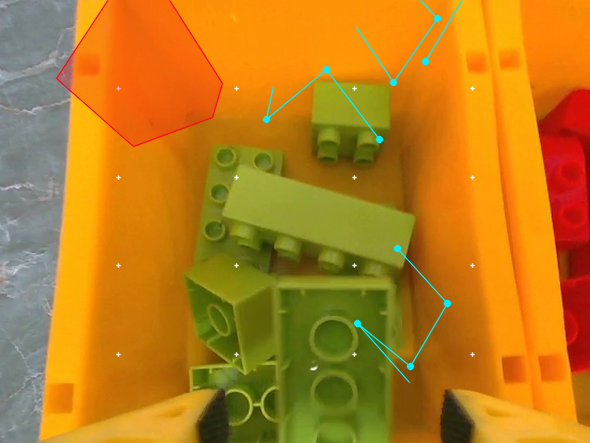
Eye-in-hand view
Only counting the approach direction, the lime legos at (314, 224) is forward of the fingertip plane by 62 millimeters.
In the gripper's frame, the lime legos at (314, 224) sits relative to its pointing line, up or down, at 19 millimeters up.
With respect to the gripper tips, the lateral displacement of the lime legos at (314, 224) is 7 millimeters to the left.
